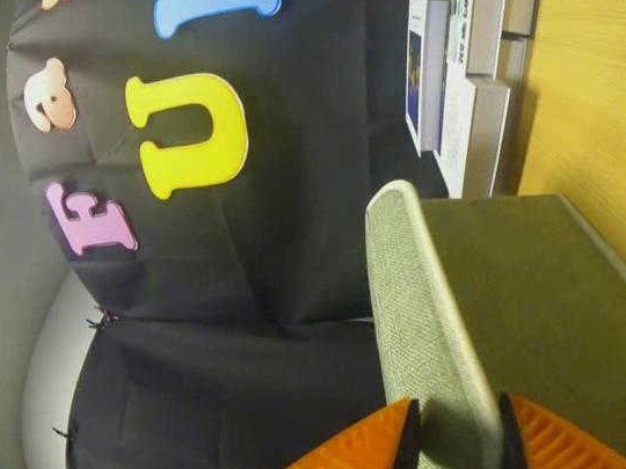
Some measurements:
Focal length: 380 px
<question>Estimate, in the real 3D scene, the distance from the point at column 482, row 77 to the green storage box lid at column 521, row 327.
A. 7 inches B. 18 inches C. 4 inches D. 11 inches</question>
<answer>D.</answer>
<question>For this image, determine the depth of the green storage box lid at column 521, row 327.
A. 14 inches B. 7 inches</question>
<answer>B.</answer>
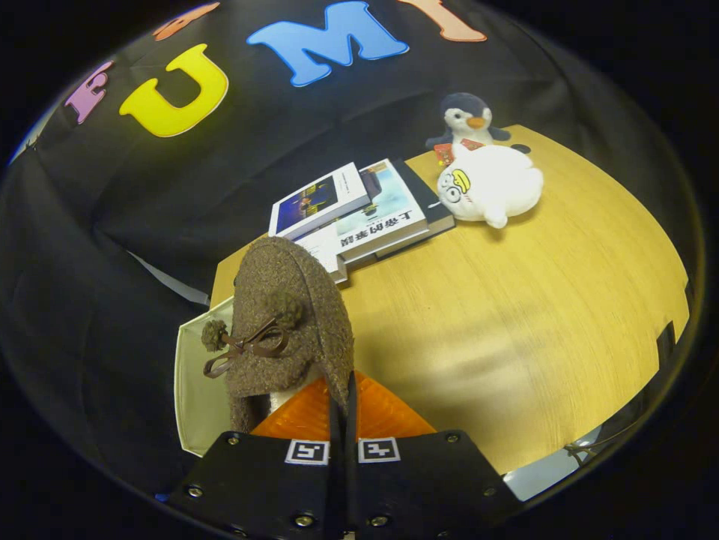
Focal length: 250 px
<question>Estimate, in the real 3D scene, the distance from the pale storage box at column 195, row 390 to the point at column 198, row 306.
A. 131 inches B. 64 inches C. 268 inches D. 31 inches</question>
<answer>D.</answer>
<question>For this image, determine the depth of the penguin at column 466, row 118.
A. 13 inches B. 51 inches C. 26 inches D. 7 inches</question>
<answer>A.</answer>
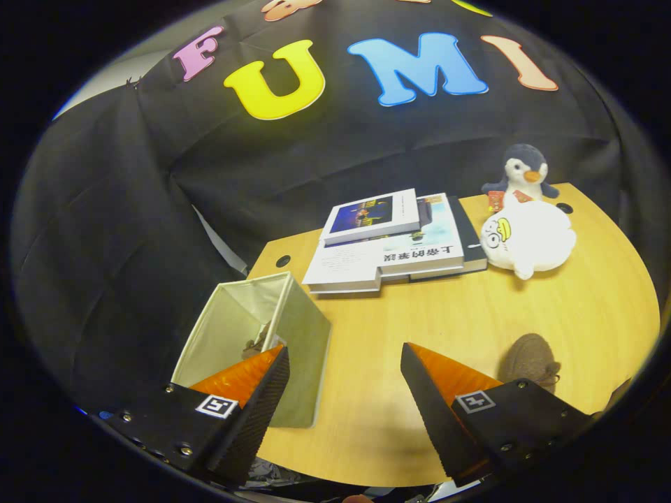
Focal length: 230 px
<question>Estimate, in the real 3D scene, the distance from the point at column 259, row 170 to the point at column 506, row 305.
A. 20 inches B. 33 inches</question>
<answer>B.</answer>
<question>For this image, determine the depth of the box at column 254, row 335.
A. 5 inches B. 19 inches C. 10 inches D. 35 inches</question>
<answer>B.</answer>
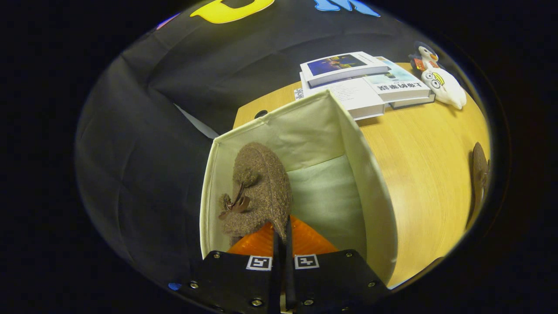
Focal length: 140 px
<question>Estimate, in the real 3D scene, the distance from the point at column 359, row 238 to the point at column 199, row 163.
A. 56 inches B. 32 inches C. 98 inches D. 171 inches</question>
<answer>B.</answer>
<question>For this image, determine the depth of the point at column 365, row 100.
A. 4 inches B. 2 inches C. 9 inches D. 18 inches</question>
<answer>C.</answer>
